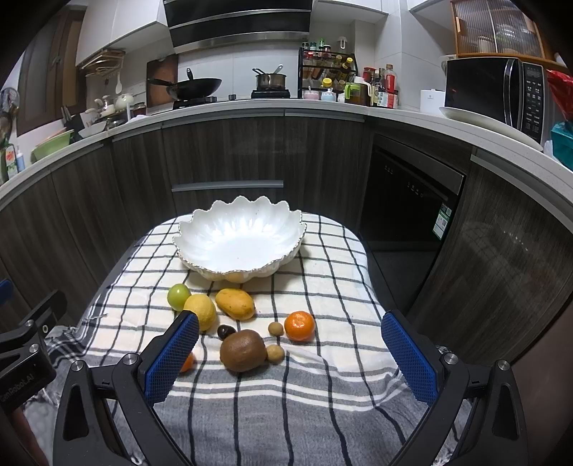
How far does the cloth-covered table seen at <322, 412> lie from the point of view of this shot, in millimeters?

It's about 220 millimeters away.

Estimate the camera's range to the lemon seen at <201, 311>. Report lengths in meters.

That's 0.298 meters.

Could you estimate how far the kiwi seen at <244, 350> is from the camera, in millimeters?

Looks like 250 millimeters.

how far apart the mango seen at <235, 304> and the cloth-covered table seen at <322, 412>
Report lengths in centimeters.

20.7 centimeters

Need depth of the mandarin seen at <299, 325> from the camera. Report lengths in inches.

11.9 inches.

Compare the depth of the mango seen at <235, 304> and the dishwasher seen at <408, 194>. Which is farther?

I think the dishwasher.

